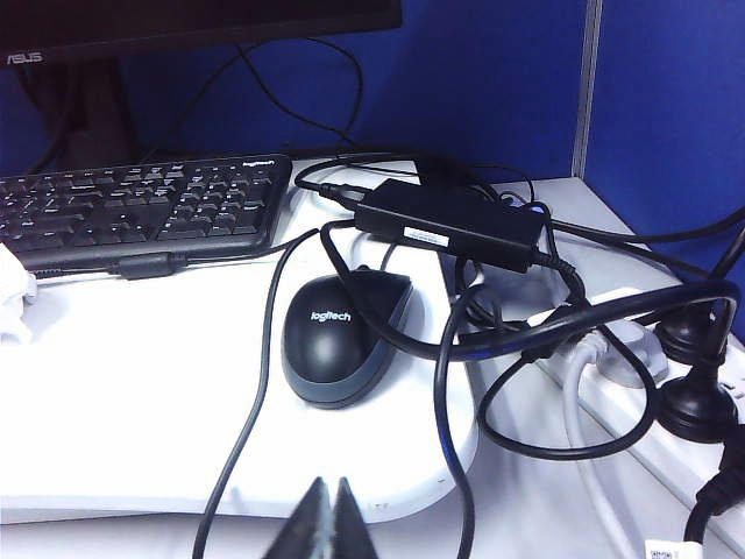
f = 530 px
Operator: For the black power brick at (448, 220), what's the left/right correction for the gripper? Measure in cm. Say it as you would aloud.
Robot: Five centimetres right.
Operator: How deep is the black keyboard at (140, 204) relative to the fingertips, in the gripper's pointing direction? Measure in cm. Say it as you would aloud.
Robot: Thirty-three centimetres.
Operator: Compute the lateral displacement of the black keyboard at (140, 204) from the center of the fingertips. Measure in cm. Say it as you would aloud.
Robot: Nineteen centimetres left.
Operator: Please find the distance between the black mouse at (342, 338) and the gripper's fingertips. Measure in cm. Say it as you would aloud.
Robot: Fifteen centimetres.
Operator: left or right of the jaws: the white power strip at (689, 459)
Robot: Right.
